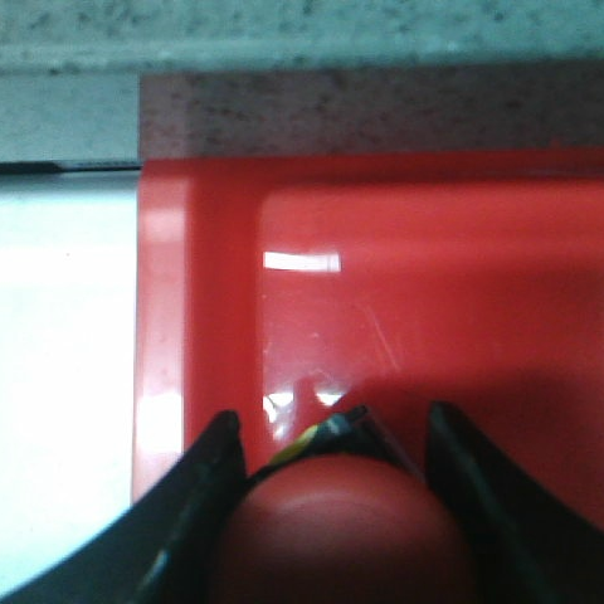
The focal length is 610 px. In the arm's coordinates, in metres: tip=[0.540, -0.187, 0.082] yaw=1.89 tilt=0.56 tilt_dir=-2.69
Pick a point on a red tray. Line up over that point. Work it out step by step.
Red tray: at (497, 278)
Where the gripper would land: (342, 456)
Offset right in the image ≈ 0.040 m
Offset up in the image ≈ 0.042 m
Image right, in the arm's axes = (cos(yaw), sin(yaw)) = (cos(1.89), sin(1.89)) = (-0.314, 0.949)
Image up, in the arm's axes = (-sin(yaw), cos(yaw)) = (-0.949, -0.314)
Move = offset right × image right + offset up × image up = 0.040 × (-0.314, 0.949) + 0.042 × (-0.949, -0.314) = (-0.052, 0.025) m
Target = tip + move = (0.540, -0.187) + (-0.052, 0.025) = (0.488, -0.162) m
Length of the move = √((-0.052)² + 0.025²) = 0.058 m
Lined up before moving (within 0.02 m)? 0.058 ≥ 0.02, so no
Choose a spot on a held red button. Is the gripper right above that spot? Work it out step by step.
Held red button: at (342, 535)
Where the gripper would land: (342, 456)
Offset right in the image ≈ 0.003 m
Offset up in the image ≈ -0.008 m
Image right, in the arm's axes = (cos(yaw), sin(yaw)) = (cos(1.89), sin(1.89)) = (-0.314, 0.949)
Image up, in the arm's axes = (-sin(yaw), cos(yaw)) = (-0.949, -0.314)
Move = offset right × image right + offset up × image up = 0.003 × (-0.314, 0.949) + (-0.008) × (-0.949, -0.314) = (0.007, 0.005) m
Target = tip + move = (0.540, -0.187) + (0.007, 0.005) = (0.547, -0.182) m
Length of the move = √(0.007² + 0.005²) = 0.009 m
Lined up (within 0.02 m)? 0.009 < 0.02, so yes
